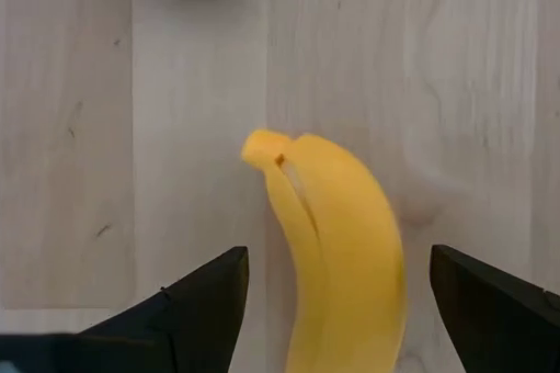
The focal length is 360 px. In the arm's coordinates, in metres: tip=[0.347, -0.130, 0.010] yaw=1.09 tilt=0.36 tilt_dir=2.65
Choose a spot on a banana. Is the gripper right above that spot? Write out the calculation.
Banana: pixel (330, 206)
Where the gripper would land: (338, 260)
Gap right in the image ≈ -0.004 m
Gap up in the image ≈ 0.017 m
Image right, in the arm's axes = (cos(yaw), sin(yaw)) = (cos(1.09), sin(1.09)) = (0.462, 0.887)
Image up, in the arm's axes = (-sin(yaw), cos(yaw)) = (-0.887, 0.462)
Move = gap right × image right + gap up × image up = -0.004 × (0.462, 0.887) + 0.017 × (-0.887, 0.462) = (-0.017, 0.004) m
New position = tip + move = (0.347, -0.130) + (-0.017, 0.004) = (0.330, -0.126) m
Length of the move = √((-0.017)² + 0.004²) = 0.017 m
Lined up (within 0.02 m)? 0.017 < 0.02, so yes
